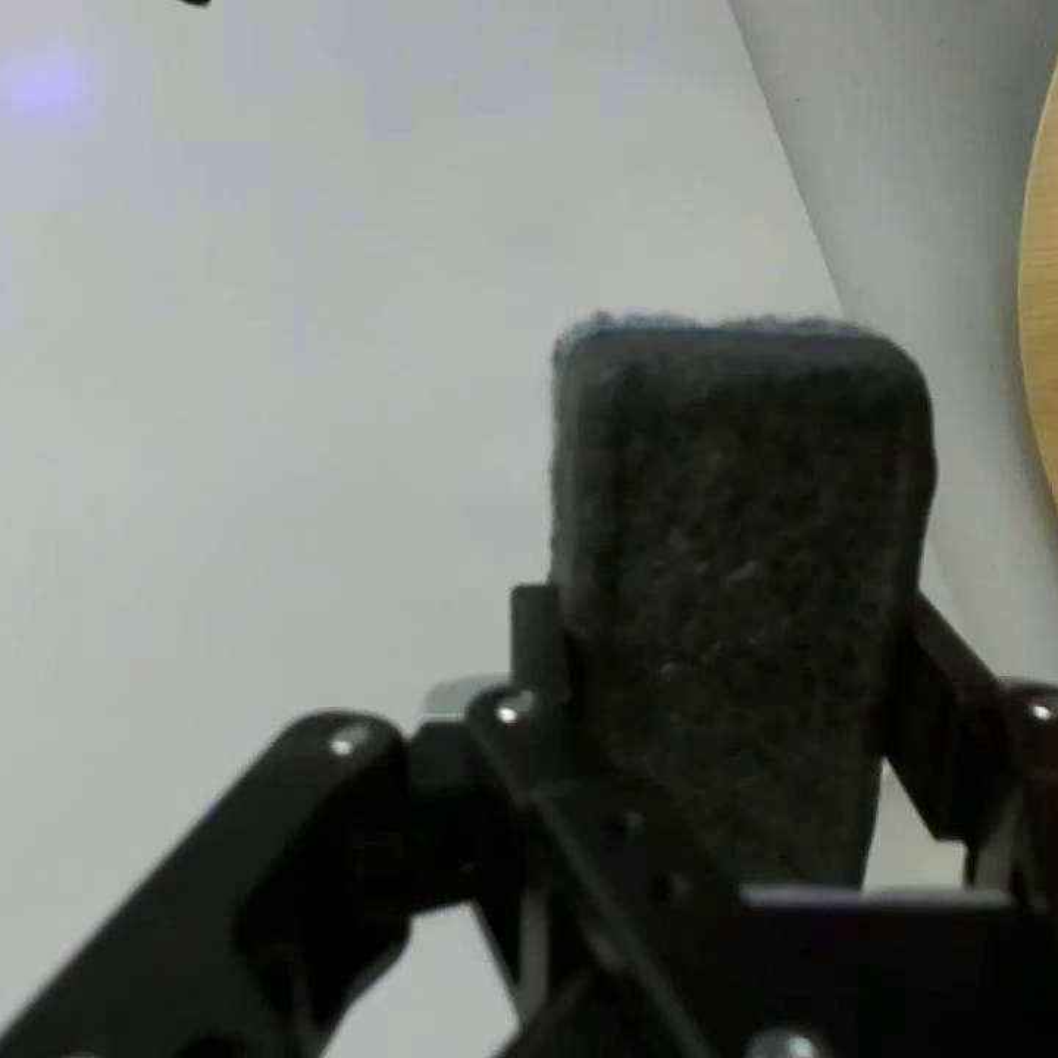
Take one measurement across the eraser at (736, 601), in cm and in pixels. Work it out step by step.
Real size ≈ 4.8 cm
Opposite edges: (558, 599), (911, 604)
Size in the image = √((911 − 558)² + (604 − 599)²) = 353 px
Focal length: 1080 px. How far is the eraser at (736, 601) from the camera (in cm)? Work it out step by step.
Distance from the camera = focal length × real size ÷ size in the image = 1080 × 4.8 ÷ 353 = 14.7 cm
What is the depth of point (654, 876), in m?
0.09
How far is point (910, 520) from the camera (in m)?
0.14
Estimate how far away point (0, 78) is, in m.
0.39
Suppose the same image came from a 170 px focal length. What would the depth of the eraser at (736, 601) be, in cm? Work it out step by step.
Distance from the camera = focal length × real size ÷ size in the image = 170 × 4.8 ÷ 353 = 2.3 cm
